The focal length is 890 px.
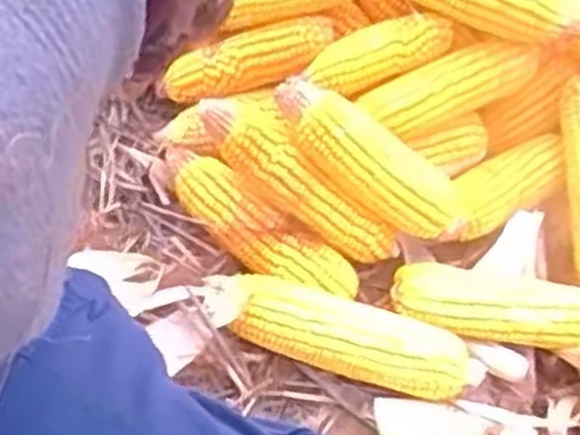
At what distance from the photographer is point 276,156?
0.721 meters

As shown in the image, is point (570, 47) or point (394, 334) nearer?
point (394, 334)

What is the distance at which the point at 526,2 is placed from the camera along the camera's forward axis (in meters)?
0.773

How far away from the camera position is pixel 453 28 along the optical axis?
805 mm

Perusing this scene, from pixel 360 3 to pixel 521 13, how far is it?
5.39 inches

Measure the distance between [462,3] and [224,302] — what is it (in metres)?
0.328

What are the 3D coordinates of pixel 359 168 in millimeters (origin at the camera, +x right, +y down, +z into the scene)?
(55, -38, 720)

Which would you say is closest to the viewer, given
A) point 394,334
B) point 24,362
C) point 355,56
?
point 24,362

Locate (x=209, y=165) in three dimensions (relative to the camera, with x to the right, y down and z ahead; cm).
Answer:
(-6.9, -4.5, 76.6)

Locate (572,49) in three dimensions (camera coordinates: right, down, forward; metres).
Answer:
(0.252, -0.150, 0.830)

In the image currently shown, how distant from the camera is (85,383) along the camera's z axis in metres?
0.300

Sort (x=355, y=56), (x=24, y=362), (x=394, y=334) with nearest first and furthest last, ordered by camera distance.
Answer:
(x=24, y=362) → (x=394, y=334) → (x=355, y=56)

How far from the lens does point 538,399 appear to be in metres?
0.737

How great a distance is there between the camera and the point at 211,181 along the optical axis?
76.0cm

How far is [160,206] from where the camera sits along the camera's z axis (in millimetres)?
766

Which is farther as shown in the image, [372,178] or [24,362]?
[372,178]

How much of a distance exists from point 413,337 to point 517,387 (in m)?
0.118

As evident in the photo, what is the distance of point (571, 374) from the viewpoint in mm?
745

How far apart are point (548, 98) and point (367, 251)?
0.248 m

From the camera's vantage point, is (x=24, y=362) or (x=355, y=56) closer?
(x=24, y=362)

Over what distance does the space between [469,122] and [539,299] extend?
0.557 feet

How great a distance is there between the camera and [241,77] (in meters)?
0.793

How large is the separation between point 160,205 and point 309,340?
0.181 metres
